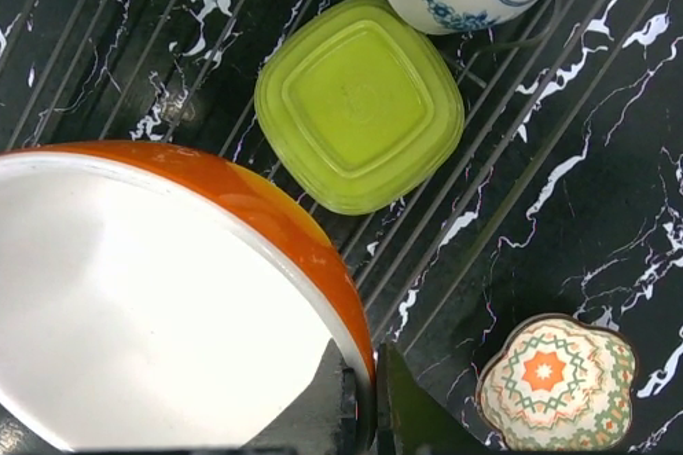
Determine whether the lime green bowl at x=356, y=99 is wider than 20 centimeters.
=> no
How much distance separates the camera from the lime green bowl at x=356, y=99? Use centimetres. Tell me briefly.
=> The depth is 25 centimeters.
